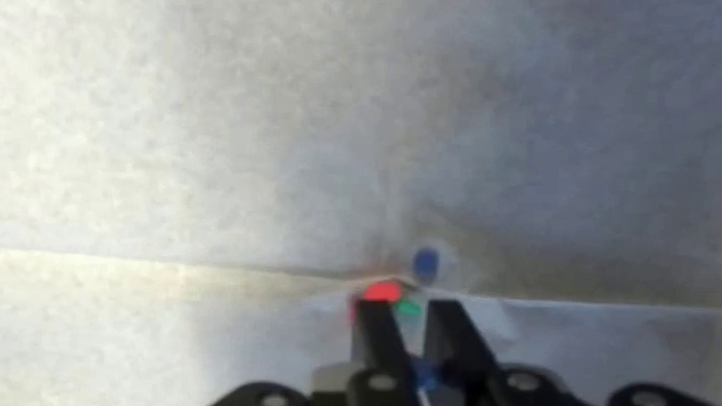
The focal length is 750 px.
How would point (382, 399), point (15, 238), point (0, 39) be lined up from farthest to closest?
point (15, 238) → point (0, 39) → point (382, 399)

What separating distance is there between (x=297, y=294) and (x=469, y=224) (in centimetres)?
4.7

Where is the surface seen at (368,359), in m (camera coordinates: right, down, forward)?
(0.001, 0.030, 0.142)

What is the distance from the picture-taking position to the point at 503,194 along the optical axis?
0.609 ft

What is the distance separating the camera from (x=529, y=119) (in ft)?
0.583

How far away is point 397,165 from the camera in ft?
0.595

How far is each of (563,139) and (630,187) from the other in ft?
0.069

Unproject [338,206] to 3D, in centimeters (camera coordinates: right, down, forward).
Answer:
(-0.6, 0.1, 18.5)

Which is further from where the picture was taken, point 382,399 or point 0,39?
point 0,39

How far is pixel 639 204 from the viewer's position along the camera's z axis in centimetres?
18.8

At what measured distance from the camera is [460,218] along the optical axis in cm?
18.8

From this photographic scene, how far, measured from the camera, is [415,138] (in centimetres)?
17.8

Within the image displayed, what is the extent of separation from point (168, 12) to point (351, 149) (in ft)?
0.167

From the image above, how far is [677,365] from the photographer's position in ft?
0.687

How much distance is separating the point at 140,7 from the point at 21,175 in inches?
2.07

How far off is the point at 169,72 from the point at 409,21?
2.11 inches

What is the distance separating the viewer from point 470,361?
139mm

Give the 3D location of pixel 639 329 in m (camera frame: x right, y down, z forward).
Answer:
(0.072, 0.033, 0.204)

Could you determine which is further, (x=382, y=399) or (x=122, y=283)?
(x=122, y=283)

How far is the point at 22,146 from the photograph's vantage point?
0.575 ft

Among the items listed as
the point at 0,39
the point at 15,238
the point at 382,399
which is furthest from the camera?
the point at 15,238

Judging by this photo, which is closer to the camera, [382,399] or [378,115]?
[382,399]

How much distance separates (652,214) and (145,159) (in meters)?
0.122
